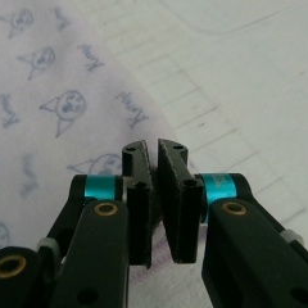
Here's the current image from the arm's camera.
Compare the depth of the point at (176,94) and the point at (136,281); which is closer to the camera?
point at (136,281)

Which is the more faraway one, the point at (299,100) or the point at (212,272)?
point at (299,100)

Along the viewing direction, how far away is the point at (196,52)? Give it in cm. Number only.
21.1

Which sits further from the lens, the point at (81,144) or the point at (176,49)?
point at (176,49)

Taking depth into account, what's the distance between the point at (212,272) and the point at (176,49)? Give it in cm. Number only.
17.5

